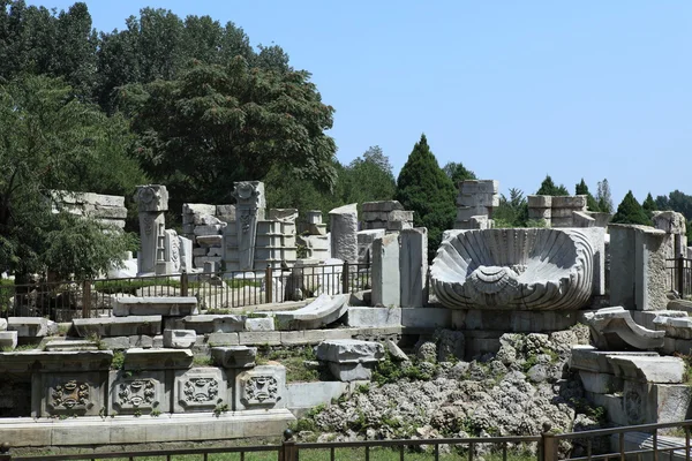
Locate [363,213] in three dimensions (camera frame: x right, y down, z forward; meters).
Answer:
(0.52, -0.49, 30.53)

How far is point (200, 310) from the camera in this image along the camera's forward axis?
1534cm

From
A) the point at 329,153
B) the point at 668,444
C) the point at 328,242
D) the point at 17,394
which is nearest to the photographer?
the point at 668,444

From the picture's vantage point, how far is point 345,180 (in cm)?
4738

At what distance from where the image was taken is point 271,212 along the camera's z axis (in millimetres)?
24000

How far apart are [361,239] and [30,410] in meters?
14.5

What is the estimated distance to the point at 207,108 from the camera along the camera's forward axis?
115ft

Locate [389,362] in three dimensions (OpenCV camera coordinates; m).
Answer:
(0.56, 1.71, 13.62)

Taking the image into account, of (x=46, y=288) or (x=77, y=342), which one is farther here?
(x=46, y=288)

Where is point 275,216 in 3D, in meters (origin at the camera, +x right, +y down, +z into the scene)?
(-1.62, -0.33, 23.92)

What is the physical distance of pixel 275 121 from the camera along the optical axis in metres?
35.7

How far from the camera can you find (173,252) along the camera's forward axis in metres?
22.7

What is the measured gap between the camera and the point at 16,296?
1587 cm

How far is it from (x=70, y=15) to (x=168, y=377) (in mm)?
38993

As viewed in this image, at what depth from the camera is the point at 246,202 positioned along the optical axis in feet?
75.1

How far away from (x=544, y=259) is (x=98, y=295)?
729 cm

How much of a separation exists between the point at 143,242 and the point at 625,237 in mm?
11108

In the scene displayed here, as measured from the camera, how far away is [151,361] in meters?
12.1

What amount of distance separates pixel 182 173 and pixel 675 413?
94.1 feet

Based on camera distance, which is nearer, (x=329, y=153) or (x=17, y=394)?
(x=17, y=394)

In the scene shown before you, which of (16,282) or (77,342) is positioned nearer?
(77,342)

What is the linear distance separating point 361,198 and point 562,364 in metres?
32.5

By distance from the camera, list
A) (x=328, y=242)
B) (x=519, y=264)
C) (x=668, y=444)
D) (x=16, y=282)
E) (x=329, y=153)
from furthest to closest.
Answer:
(x=329, y=153) → (x=328, y=242) → (x=16, y=282) → (x=519, y=264) → (x=668, y=444)
